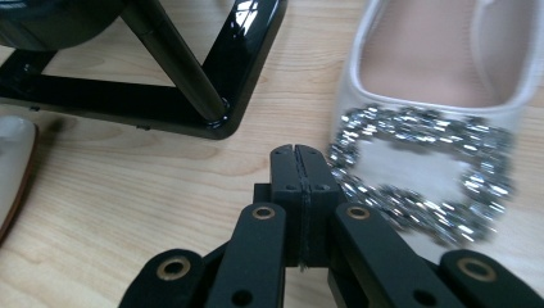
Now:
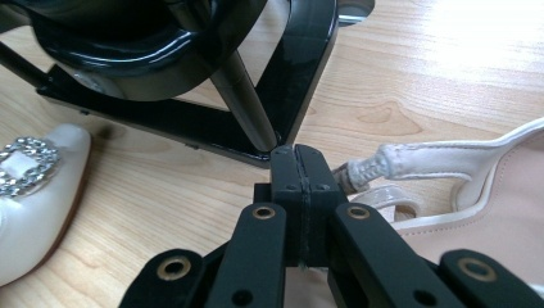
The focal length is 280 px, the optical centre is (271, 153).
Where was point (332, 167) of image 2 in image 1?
[285, 130]
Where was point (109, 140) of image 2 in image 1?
[59, 132]
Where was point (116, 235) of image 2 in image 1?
[63, 226]
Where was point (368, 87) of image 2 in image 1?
[319, 51]
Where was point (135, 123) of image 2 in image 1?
[84, 111]
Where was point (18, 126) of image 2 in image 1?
out of view
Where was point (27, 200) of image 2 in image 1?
out of view
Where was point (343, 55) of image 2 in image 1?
[293, 24]
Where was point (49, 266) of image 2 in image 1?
out of view
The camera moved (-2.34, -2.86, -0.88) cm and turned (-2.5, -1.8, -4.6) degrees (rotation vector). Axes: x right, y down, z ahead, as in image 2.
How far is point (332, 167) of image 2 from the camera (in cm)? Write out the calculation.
Match in image 1: (285, 130)
Lens distortion: small
Corrected for the turn = (285, 130) rotated by (2.5, 1.8, 4.6) degrees = (296, 119)
Disparity in y = 119 - 167 = -48 px
Pixels from centre = 119 - 153 = -34 px
Depth = (focal length * move down - pixels from centre * move ahead) / disparity = (280 * (-2.86) - (-34) * (-0.88)) / (-48) = (-800.8 - 29.92) / (-48) = -830.72 / (-48) = 17.3 cm
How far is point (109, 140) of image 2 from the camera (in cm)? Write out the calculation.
Match in image 1: (59, 132)
Lens distortion: small
Corrected for the turn = (59, 132) rotated by (2.5, 1.8, 4.6) degrees = (74, 104)
Disparity in y = 104 - 140 = -36 px
Pixels from centre = 104 - 153 = -49 px
Depth = (focal length * move down - pixels from centre * move ahead) / disparity = (280 * (-2.86) - (-49) * (-0.88)) / (-36) = (-800.8 - 43.12) / (-36) = -843.92 / (-36) = 23.4 cm
